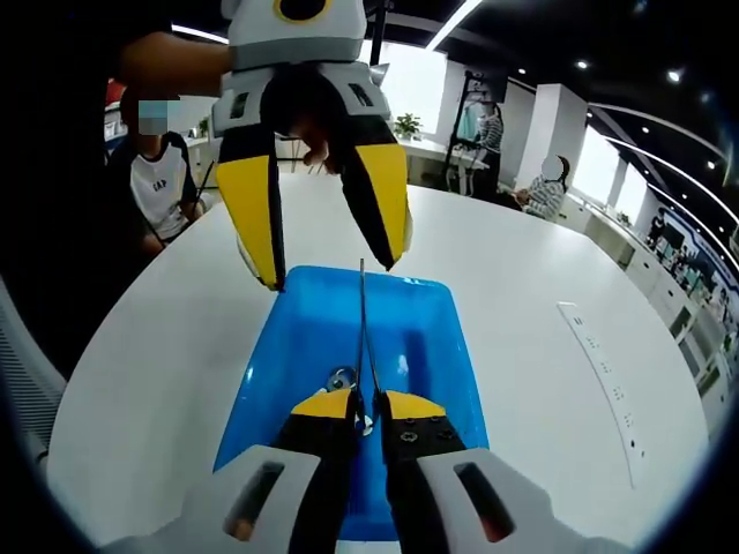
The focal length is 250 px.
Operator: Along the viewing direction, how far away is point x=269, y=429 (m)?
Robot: 0.122m
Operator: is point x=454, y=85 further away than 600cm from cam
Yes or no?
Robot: no
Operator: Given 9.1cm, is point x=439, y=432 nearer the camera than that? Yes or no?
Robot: yes
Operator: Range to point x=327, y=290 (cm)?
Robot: 18.8cm
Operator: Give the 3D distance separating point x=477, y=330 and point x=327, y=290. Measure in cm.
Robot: 15.1cm
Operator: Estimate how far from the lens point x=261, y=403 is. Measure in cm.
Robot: 11.6cm
